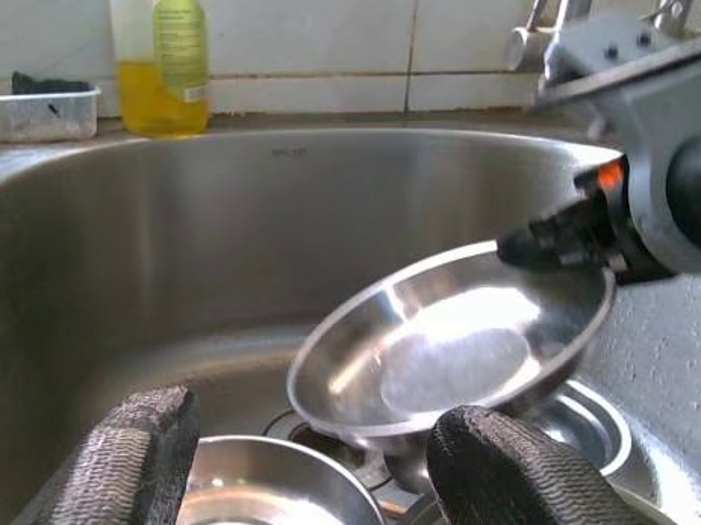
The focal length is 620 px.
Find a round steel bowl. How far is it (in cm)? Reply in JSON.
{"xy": [459, 329], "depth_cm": 37.6}
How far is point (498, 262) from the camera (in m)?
0.372
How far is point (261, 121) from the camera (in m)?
0.513
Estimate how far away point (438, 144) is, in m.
0.500
